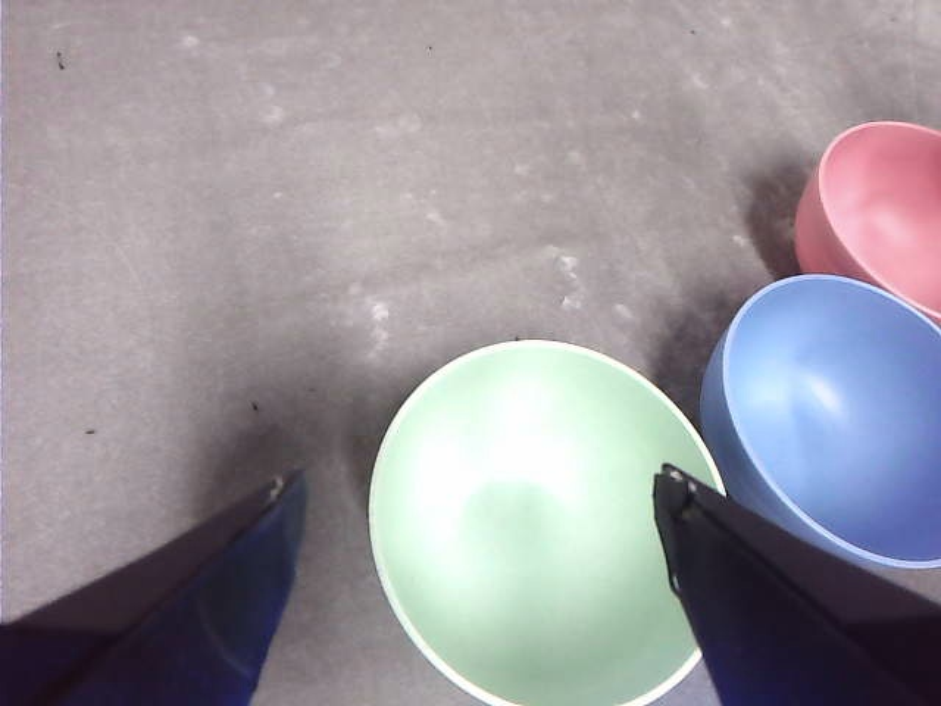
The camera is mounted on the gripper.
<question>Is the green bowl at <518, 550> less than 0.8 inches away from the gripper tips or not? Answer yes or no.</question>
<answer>No.</answer>
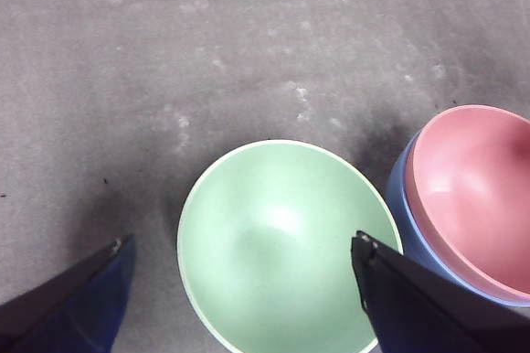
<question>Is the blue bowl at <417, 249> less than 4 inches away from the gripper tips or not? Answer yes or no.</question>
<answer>No.</answer>
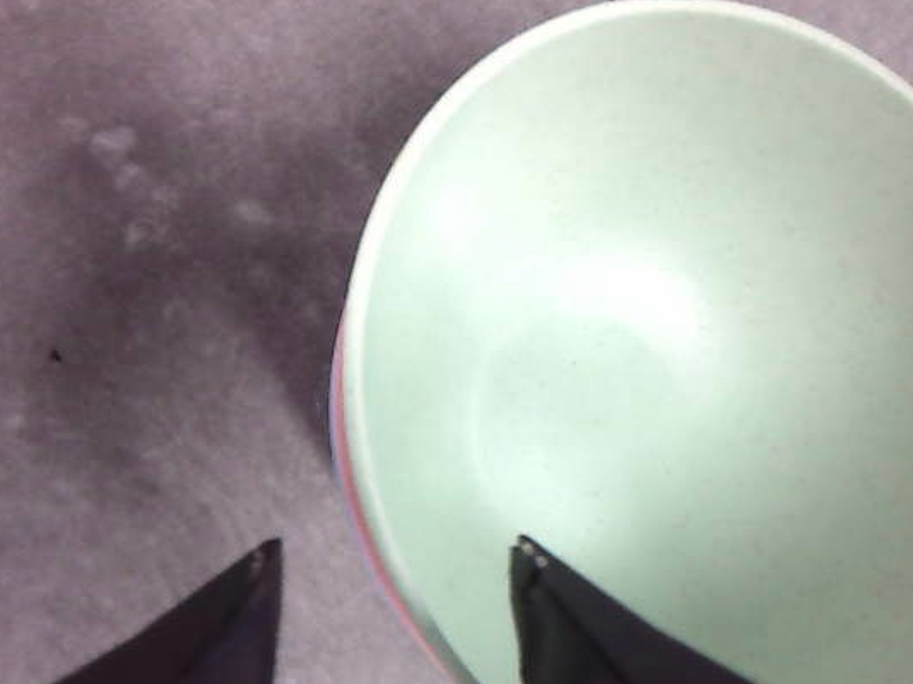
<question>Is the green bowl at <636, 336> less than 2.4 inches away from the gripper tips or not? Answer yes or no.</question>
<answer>No.</answer>
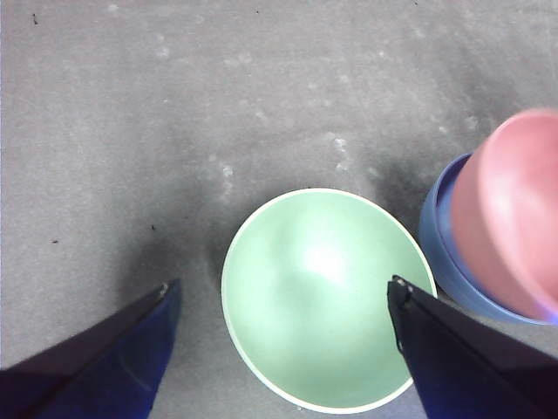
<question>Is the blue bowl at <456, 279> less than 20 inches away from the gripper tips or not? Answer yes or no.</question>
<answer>Yes.</answer>
